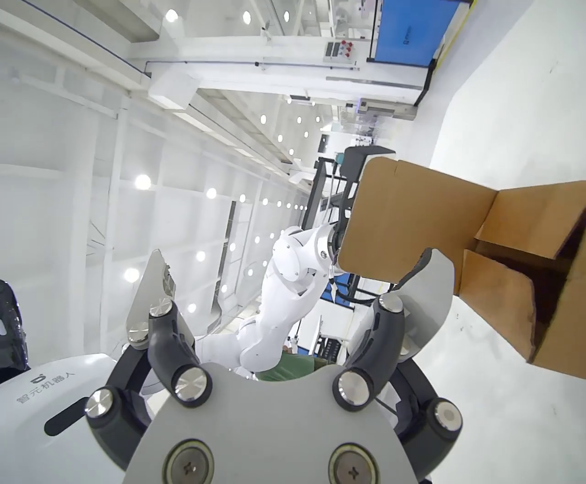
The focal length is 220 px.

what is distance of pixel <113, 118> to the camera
9.6ft

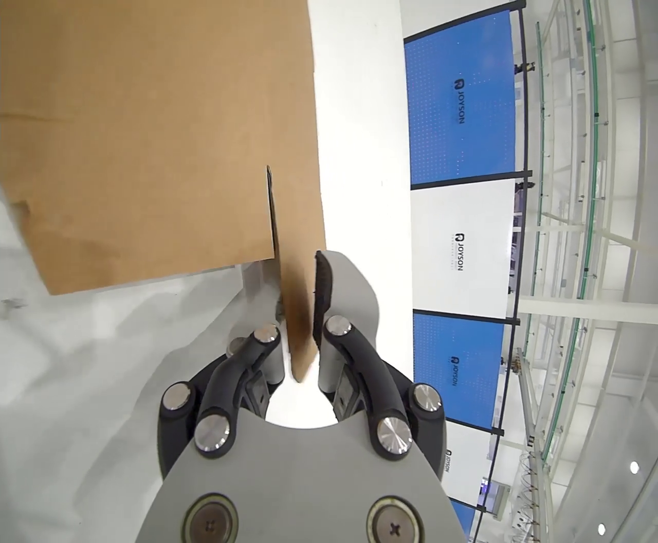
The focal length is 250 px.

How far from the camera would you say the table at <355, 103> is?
0.7ft

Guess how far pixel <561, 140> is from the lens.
9.9ft

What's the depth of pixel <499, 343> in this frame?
8.6ft

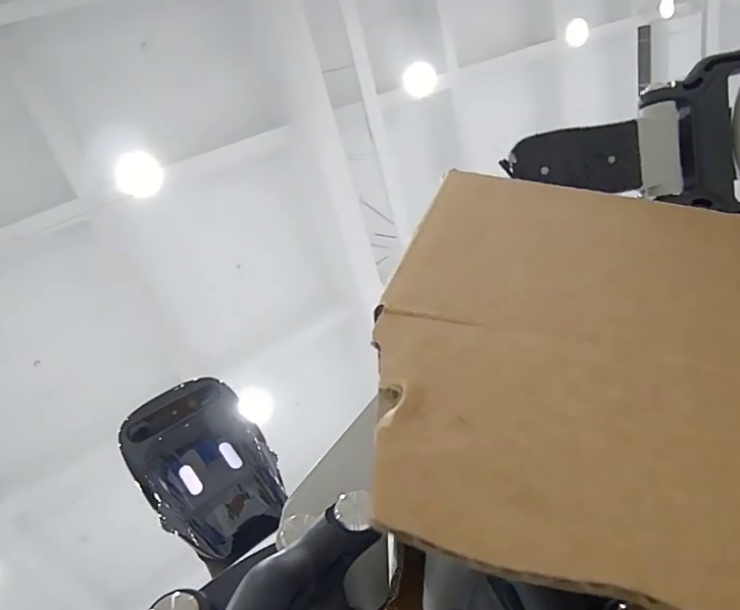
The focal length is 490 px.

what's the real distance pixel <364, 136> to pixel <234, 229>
3.5ft

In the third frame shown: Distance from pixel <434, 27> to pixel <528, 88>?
2.8ft

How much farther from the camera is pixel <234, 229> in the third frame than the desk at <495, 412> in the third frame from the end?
10.2ft

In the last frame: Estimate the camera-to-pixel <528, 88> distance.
12.7ft

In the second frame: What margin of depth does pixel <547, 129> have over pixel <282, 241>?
9.7ft

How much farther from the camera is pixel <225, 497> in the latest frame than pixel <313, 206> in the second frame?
1.3ft

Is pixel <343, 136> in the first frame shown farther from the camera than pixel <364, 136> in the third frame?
Yes

